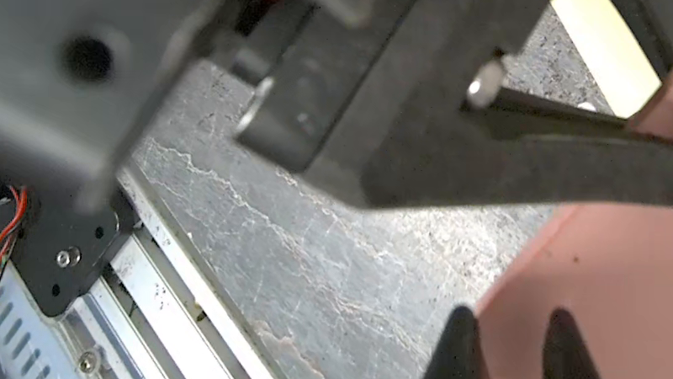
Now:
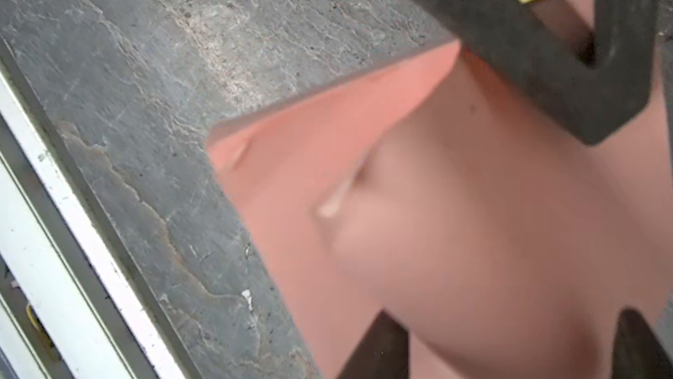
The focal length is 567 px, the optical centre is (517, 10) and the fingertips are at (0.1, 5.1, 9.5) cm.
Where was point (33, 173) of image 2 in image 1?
[244, 373]
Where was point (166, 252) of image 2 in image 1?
out of view
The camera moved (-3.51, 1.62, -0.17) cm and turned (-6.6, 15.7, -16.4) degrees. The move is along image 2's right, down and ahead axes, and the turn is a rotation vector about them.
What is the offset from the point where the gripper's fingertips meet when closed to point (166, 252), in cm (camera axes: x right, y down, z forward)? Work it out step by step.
Same point in image 1: out of view, so can't triangulate
Estimated depth: about 25.0 cm
Right of the camera: about -15.4 cm
Down from the camera: about 9.9 cm
From the fingertips = (right, down, depth) - fingertips = (-15.4, 9.9, 25.0) - (0.1, 5.1, 9.5) = (-15.5, 4.8, 15.5) cm
Between the fingers? no
